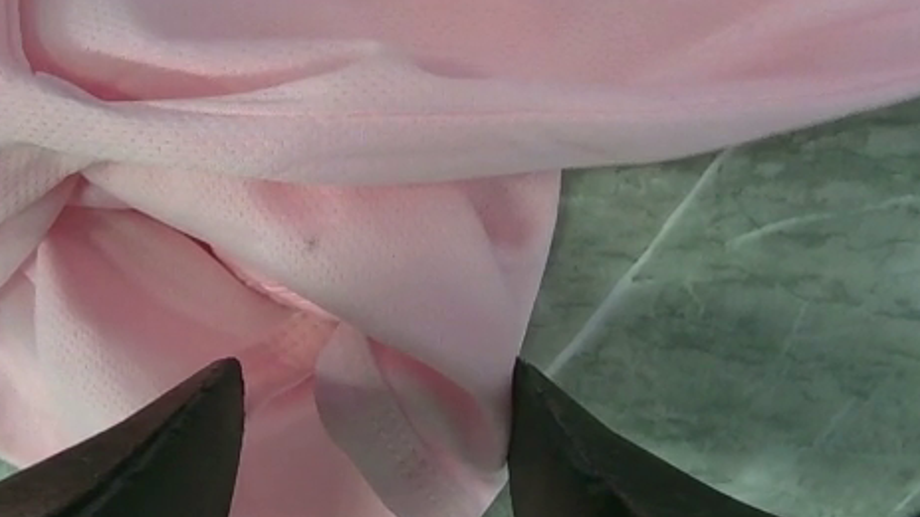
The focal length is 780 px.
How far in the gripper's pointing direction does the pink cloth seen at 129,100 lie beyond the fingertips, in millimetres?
18
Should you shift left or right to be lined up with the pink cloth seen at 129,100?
left
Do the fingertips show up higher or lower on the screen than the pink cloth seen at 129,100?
lower
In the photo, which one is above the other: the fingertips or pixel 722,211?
pixel 722,211
